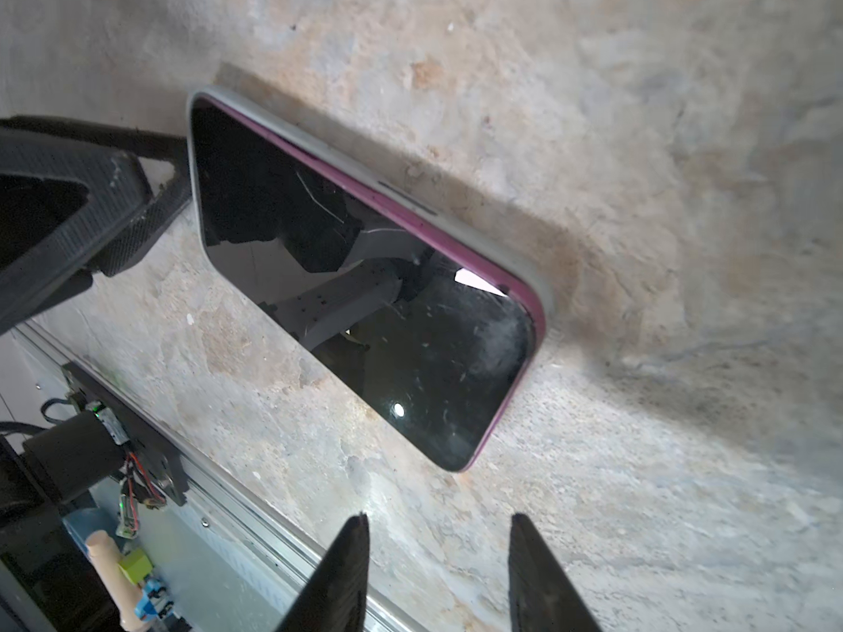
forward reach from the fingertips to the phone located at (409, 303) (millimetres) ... 48
